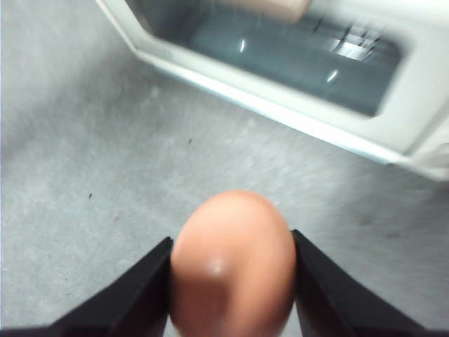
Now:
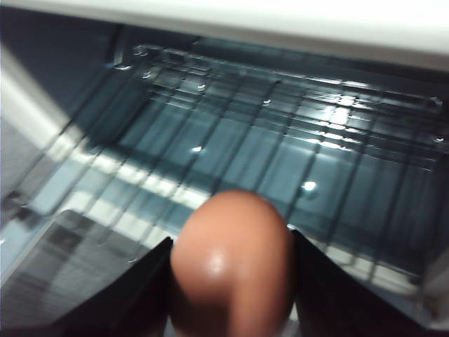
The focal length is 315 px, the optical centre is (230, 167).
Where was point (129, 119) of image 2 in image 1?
[184, 17]
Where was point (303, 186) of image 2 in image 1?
[327, 76]
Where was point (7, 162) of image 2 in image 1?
[77, 53]
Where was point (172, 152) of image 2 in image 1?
[221, 47]
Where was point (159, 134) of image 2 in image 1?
[210, 32]
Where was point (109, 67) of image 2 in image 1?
out of view
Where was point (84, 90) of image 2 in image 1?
out of view
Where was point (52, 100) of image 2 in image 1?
out of view
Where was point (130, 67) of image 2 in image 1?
out of view
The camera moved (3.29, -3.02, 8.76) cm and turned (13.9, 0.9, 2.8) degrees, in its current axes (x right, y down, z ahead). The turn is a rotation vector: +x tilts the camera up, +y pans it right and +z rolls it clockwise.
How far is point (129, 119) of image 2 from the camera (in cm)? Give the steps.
Same point in image 1: (184, 17)
Lens distortion: small
Corrected for the turn = (184, 17) rotated by (-13.9, -0.9, -2.8) degrees = (178, 105)
Shift in x = 178 − 129 = 49 px
Pixels from centre = 178 − 230 = -52 px
Depth = (focal length × move right − pixels from centre × move ahead) ÷ shift = (315 × 3.29 − (-52) × 8.76) ÷ 49 = (1036.35 − (-455.52)) ÷ 49 = 1491.87 ÷ 49 = 30.4 cm
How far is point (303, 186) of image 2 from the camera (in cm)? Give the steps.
Same point in image 1: (327, 76)
Lens distortion: small
Corrected for the turn = (327, 76) rotated by (-13.9, -0.9, -2.8) degrees = (315, 151)
Shift in y = 151 − 186 = -35 px
Pixels from centre = 151 − 167 = -16 px
Depth = (focal length × move down − pixels from centre × move ahead) ÷ shift = (315 × (-3.02) − (-16) × 8.76) ÷ (-35) = (-951.3 − (-140.16)) ÷ (-35) = -811.14 ÷ (-35) = 23.2 cm
